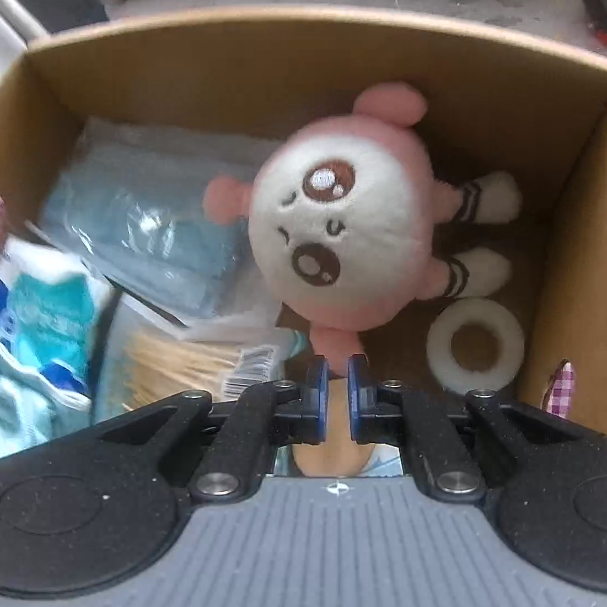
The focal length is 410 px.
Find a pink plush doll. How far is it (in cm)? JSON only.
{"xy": [342, 207], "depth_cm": 15.5}
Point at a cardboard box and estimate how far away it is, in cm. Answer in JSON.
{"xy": [541, 110], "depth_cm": 14.8}
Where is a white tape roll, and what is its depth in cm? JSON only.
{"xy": [480, 312], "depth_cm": 19.5}
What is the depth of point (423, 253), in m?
0.171
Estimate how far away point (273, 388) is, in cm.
9.8
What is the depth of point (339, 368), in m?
0.193
